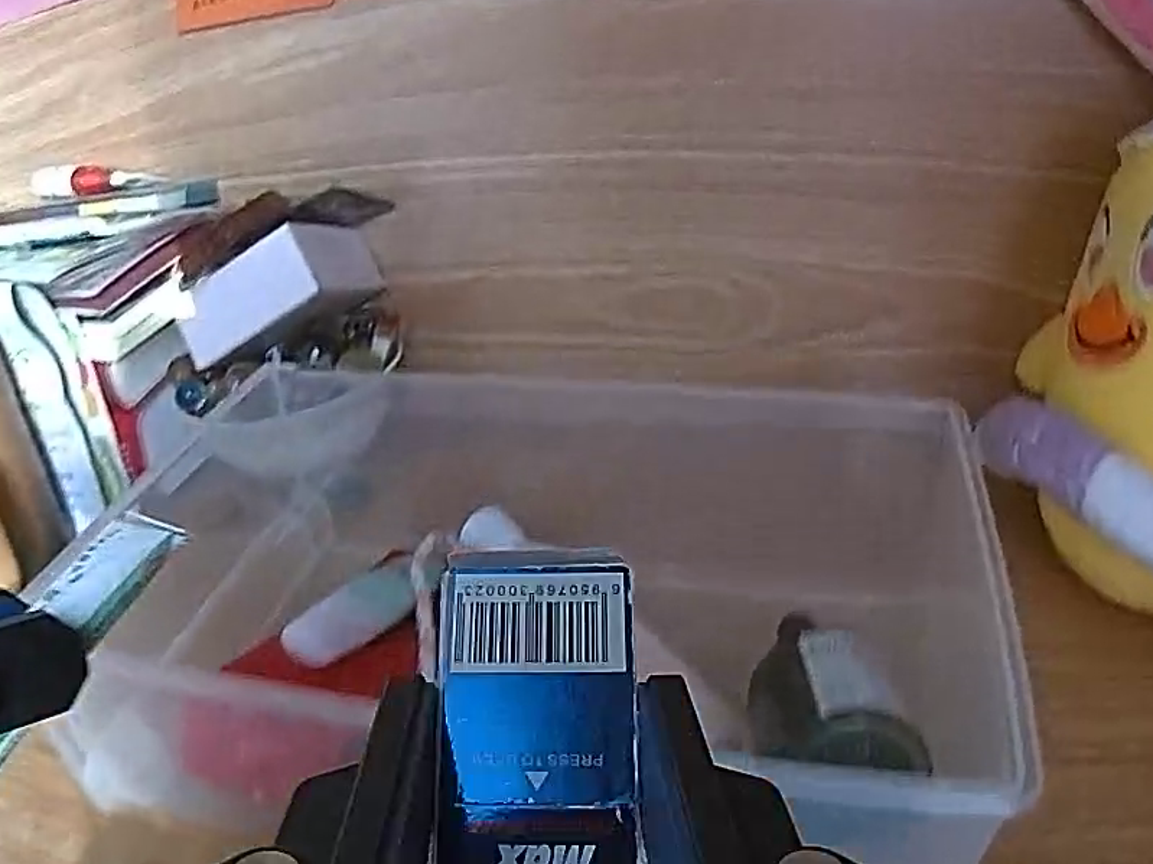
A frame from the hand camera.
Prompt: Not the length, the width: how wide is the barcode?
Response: Looks like 13 mm.

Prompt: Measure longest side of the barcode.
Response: Somewhere around 23 mm.

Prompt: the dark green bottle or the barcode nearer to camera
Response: The barcode is closer to the camera.

